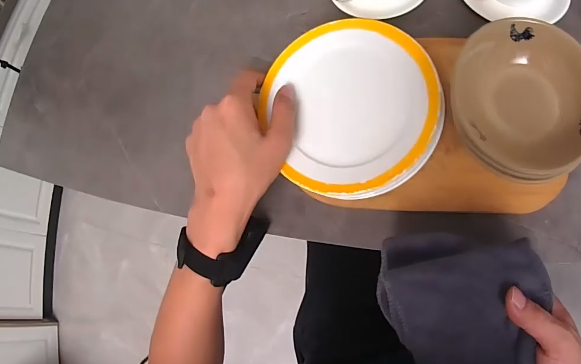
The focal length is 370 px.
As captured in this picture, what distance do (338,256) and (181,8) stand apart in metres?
0.473

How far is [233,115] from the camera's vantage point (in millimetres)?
317

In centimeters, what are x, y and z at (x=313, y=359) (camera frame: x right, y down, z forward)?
(2.9, 29.1, 55.1)

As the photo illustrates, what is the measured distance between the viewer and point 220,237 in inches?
12.45

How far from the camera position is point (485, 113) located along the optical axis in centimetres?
26.7

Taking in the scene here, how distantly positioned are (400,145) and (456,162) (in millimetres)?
62

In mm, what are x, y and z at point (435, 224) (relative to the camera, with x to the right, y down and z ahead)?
(134, 41, 324)

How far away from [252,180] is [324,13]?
0.828 feet

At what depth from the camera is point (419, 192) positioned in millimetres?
328

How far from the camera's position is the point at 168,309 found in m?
0.334

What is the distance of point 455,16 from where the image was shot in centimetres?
36.9

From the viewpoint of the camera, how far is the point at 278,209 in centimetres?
39.4

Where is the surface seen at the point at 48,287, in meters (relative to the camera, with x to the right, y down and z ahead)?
(-1.424, 0.624, 1.726)

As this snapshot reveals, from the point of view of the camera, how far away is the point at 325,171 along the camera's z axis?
336 mm

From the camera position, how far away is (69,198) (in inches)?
74.59
